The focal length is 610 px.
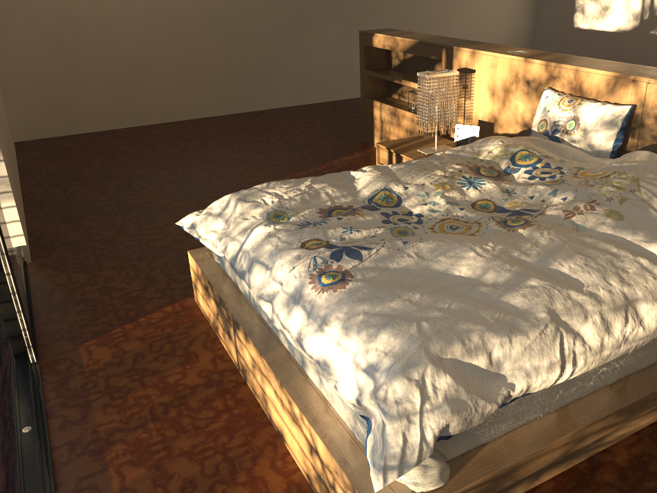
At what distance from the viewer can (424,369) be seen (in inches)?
59.9

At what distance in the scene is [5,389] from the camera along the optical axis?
2475mm

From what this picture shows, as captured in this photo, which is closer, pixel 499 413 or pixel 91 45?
pixel 499 413

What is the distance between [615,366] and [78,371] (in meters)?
2.03

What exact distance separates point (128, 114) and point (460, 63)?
3.70 meters

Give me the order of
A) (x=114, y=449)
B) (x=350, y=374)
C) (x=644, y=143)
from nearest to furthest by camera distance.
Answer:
(x=350, y=374), (x=114, y=449), (x=644, y=143)

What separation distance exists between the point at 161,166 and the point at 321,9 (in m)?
2.92

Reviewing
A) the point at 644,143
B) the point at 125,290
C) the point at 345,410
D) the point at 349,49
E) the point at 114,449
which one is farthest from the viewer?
the point at 349,49

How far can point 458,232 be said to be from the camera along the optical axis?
2245mm

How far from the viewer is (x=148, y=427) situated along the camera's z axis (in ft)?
7.33

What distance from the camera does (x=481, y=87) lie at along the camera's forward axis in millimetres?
3913

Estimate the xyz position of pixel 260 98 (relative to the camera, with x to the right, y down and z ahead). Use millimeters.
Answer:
(-759, -1662, 6863)

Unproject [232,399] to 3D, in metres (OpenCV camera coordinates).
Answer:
(-0.36, 0.58, 2.34)

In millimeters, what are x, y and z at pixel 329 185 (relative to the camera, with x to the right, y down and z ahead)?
(7, -273, 2705)

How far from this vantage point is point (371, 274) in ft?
6.38

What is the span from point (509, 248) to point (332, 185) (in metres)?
0.95

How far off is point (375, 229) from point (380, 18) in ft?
18.3

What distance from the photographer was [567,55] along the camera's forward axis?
354 centimetres

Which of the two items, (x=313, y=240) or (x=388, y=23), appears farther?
(x=388, y=23)

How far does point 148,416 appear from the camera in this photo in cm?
229

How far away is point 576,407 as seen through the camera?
179cm

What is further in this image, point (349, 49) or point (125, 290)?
point (349, 49)

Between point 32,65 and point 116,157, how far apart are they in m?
1.35
